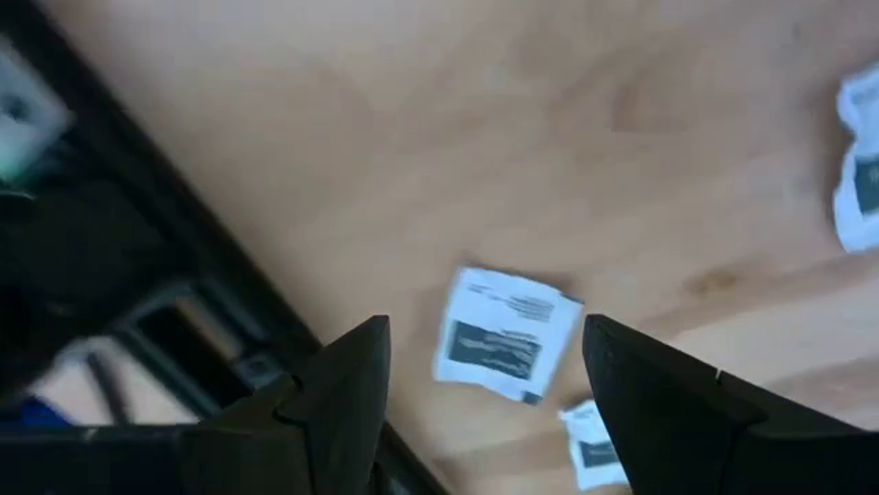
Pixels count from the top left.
### Report the horizontal and vertical correction that brings the gripper in line with the white packet near 504,334. Use a full sentence.
The gripper is lined up with the white packet near 504,334 once it moves 1.4 centimetres to the right and 3.5 centimetres down.

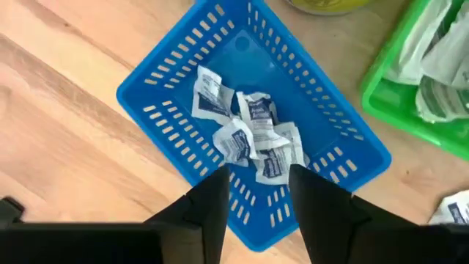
### Report the horizontal and vertical correction that brings the gripper in line with the blue tray near 162,88. Use a full sentence.
The gripper is lined up with the blue tray near 162,88 once it moves 6.8 centimetres to the left and 2.3 centimetres up.

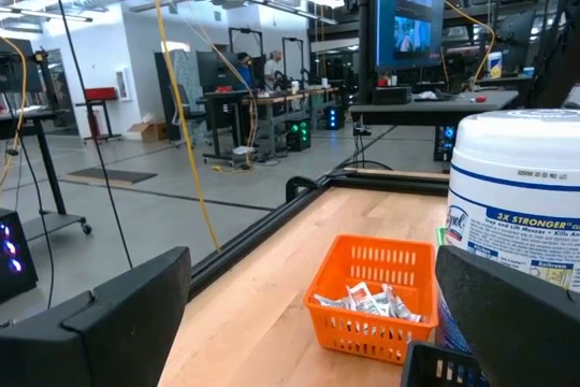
### Report the horizontal and vertical correction that brings the gripper in line with the orange tray near 375,301. Use a full sentence.
The gripper is lined up with the orange tray near 375,301 once it moves 8.7 centimetres to the right and 16.7 centimetres down.

